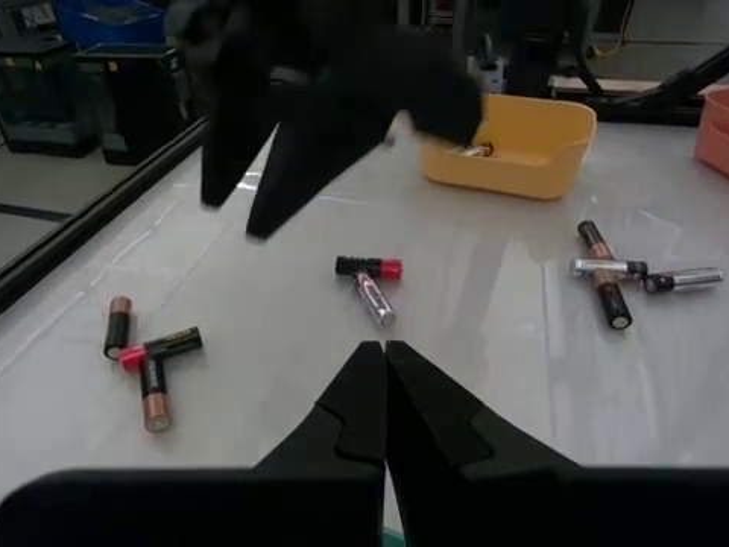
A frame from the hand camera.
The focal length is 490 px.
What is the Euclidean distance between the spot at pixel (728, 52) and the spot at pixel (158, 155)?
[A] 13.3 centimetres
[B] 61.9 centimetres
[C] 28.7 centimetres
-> [B]
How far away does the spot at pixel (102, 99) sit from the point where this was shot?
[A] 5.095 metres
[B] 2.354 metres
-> [B]
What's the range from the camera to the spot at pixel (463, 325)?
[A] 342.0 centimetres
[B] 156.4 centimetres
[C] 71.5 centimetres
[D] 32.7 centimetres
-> [D]
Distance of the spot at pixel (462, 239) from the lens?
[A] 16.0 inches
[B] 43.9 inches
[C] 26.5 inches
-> [A]
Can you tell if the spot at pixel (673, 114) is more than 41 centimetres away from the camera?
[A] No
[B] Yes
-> [B]
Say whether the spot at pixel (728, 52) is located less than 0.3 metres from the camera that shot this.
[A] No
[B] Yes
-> [A]
